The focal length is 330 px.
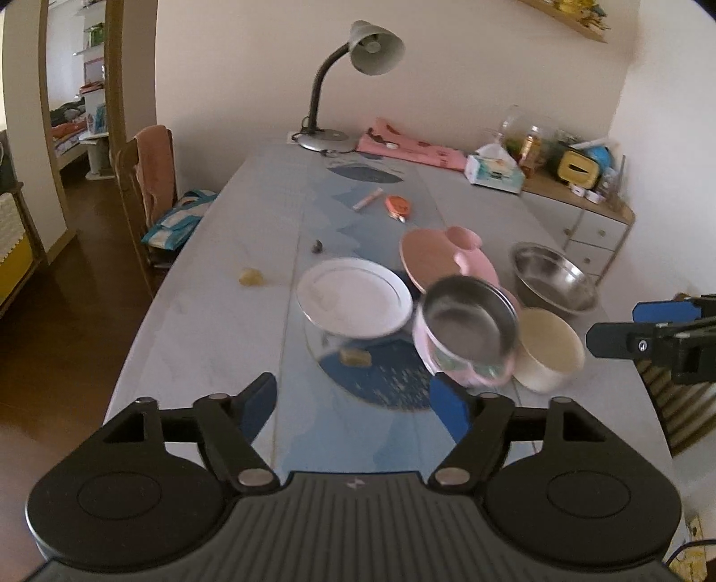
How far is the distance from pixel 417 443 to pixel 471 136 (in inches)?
46.10

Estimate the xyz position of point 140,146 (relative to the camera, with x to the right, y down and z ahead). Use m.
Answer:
(-0.696, -0.494, 0.849)

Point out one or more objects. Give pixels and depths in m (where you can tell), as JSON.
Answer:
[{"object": "pink plate", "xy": [448, 260]}, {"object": "drawer cabinet", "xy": [595, 224], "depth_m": 0.988}, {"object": "chair", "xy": [127, 169], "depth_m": 0.770}, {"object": "desk lamp", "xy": [365, 56], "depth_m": 0.682}, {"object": "cream bowl", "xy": [548, 352], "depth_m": 0.407}, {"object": "white plate", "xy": [354, 298], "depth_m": 0.466}]

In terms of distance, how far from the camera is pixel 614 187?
99.5 cm

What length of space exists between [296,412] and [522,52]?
1334 mm

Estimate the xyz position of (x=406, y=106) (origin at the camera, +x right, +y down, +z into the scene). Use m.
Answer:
(0.187, -0.682, 1.046)

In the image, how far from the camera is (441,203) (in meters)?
0.751

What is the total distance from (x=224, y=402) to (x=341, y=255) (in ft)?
1.486

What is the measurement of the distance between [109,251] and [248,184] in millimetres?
1496

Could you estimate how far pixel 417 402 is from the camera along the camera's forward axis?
35.9cm

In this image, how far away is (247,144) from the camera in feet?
3.647

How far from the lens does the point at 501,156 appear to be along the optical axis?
85.4cm

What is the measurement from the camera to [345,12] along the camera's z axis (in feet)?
2.627

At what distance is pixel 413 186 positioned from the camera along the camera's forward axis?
803mm

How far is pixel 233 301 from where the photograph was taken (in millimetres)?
430

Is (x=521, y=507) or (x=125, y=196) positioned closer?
(x=521, y=507)

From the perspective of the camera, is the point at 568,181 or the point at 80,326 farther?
the point at 80,326

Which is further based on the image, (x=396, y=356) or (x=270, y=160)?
(x=270, y=160)
